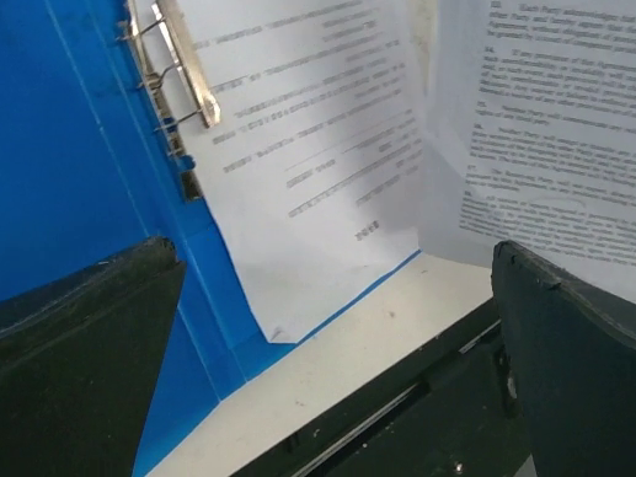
<question>How much does the wrist need to advance for the fingertips to be even with the blue folder at pixel (4, 170)?
A: 11.3 cm
B: 4.4 cm
C: 7.0 cm</question>
<answer>C</answer>
<question>What lateral offset do the fingertips have to make up to be aligned with the blue folder at pixel (4, 170)?
A: left: 14.9 cm
B: right: 14.9 cm</question>
<answer>A</answer>
<question>Is the gap between the fingertips and the metal spine clip at pixel (167, 12) smaller than 10 cm?
A: No
B: Yes</question>
<answer>A</answer>
